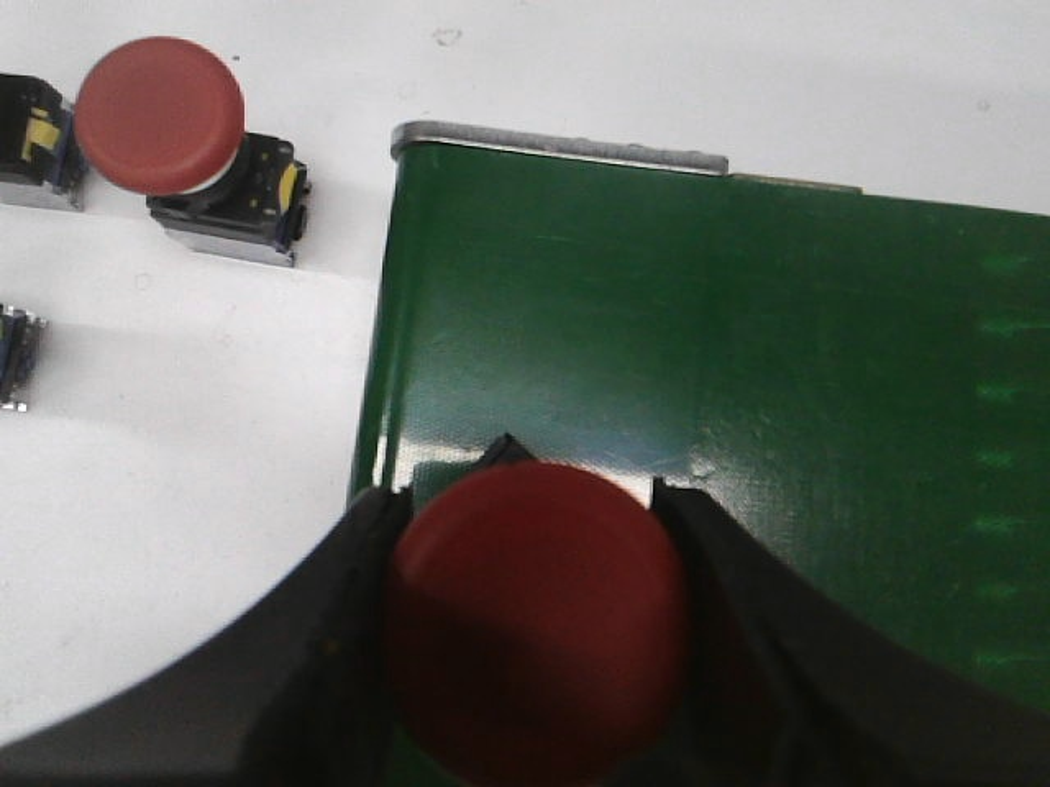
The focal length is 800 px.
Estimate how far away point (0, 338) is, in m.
0.230
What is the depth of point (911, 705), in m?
0.068
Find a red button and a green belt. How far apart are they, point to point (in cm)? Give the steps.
Red button: pixel (540, 615), depth ~ 9.7 cm
Green belt: pixel (739, 363), depth ~ 18.6 cm
Offset in the image plane ~ 5.6 cm
Depth offset = 18.6 - 9.7 = 8.9 cm
Total distance = sqrt(offset in the image plane**2 + depth offset**2) = sqrt(5.6**2 + 8.9**2) = 10.5 cm
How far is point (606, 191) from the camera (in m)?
0.191
